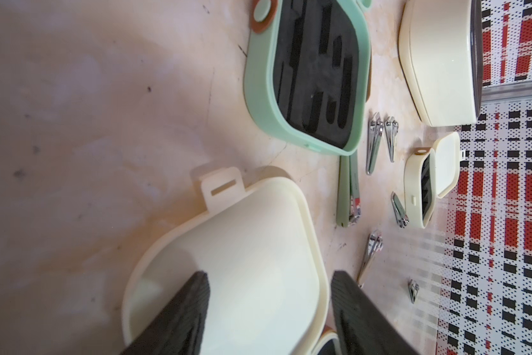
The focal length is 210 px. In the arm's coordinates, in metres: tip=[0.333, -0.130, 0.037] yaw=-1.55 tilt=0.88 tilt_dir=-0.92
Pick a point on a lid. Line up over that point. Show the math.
Lid: pixel (251, 242)
Where the gripper would land: (234, 263)
Error right in the image: about 0.012 m
Error up in the image: about 0.008 m
Image right, in the arm's axes = (cos(yaw), sin(yaw)) = (cos(-1.55), sin(-1.55)) = (0.021, -1.000)
Image up, in the arm's axes = (-sin(yaw), cos(yaw)) = (1.000, 0.021)
Move = error right * image right + error up * image up = 0.012 * (0.021, -1.000) + 0.008 * (1.000, 0.021) = (0.008, -0.012) m
New position = tip + move = (0.333, -0.130) + (0.008, -0.012) = (0.341, -0.142) m
Distance to move = sqrt(0.008^2 + (-0.012)^2) = 0.014 m
Lined up before moving (within 0.02 m)? 0.014 < 0.02, so yes
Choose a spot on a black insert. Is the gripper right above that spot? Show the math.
Black insert: pixel (317, 48)
Where the gripper would land: (234, 263)
Error right in the image: about 0.059 m
Error up in the image: about 0.120 m
Image right, in the arm's axes = (cos(yaw), sin(yaw)) = (cos(-1.55), sin(-1.55)) = (0.021, -1.000)
Image up, in the arm's axes = (-sin(yaw), cos(yaw)) = (1.000, 0.021)
Move = error right * image right + error up * image up = 0.059 * (0.021, -1.000) + 0.120 * (1.000, 0.021) = (0.121, -0.056) m
New position = tip + move = (0.333, -0.130) + (0.121, -0.056) = (0.454, -0.186) m
Distance to move = sqrt(0.121^2 + (-0.056)^2) = 0.133 m
Lined up (within 0.02 m)? 0.133 >= 0.02, so no
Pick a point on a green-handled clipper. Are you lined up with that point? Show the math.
Green-handled clipper: pixel (349, 201)
Where the gripper would land: (234, 263)
Error right in the image: about 0.111 m
Error up in the image: about 0.018 m
Image right, in the arm's axes = (cos(yaw), sin(yaw)) = (cos(-1.55), sin(-1.55)) = (0.021, -1.000)
Image up, in the arm's axes = (-sin(yaw), cos(yaw)) = (1.000, 0.021)
Move = error right * image right + error up * image up = 0.111 * (0.021, -1.000) + 0.018 * (1.000, 0.021) = (0.020, -0.111) m
New position = tip + move = (0.333, -0.130) + (0.020, -0.111) = (0.353, -0.241) m
Distance to move = sqrt(0.020^2 + (-0.111)^2) = 0.113 m
Lined up (within 0.02 m)? 0.113 >= 0.02, so no
